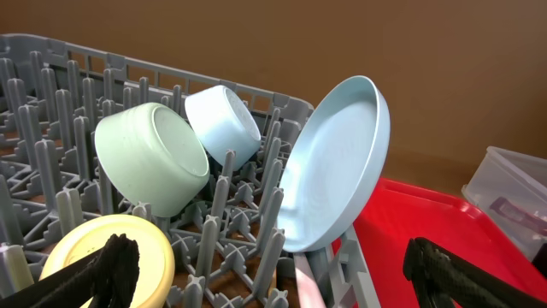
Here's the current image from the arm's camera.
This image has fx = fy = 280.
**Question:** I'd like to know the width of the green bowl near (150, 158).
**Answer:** 0.103 m

